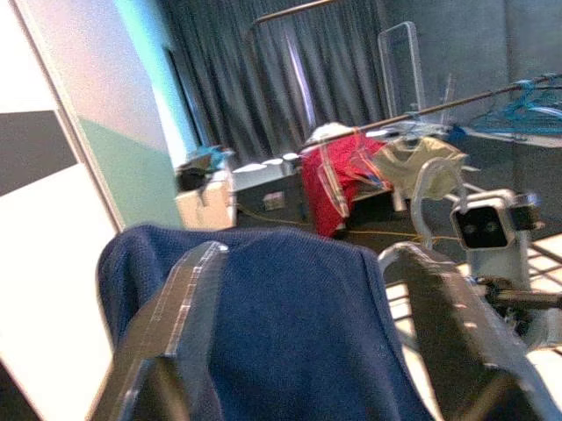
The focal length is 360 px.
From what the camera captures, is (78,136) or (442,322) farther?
(78,136)

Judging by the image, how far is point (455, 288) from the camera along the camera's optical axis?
77 millimetres

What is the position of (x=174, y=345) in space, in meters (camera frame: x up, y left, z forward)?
(-0.025, 0.020, 0.064)

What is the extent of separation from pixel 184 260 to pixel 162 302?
0.016m

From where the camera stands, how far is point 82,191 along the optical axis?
1279 millimetres

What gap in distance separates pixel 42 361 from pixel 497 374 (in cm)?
110.9

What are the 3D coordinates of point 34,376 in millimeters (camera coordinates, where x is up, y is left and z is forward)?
(-409, 604, 858)

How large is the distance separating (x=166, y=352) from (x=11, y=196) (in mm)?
1141

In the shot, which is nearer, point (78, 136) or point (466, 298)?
point (466, 298)

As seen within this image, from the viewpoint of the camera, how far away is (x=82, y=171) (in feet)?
4.314

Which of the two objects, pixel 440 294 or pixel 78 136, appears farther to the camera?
pixel 78 136

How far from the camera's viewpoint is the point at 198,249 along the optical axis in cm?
9.6

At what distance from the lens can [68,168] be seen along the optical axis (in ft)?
4.039

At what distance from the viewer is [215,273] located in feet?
0.303

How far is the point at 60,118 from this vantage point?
126.7cm

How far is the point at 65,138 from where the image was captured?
4.147 feet

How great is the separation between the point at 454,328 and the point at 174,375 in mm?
55

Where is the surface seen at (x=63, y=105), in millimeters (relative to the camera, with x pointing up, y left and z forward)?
(385, 820, 1316)

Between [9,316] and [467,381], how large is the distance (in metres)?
1.064

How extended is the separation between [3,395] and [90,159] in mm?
869

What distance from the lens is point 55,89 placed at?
1.296m
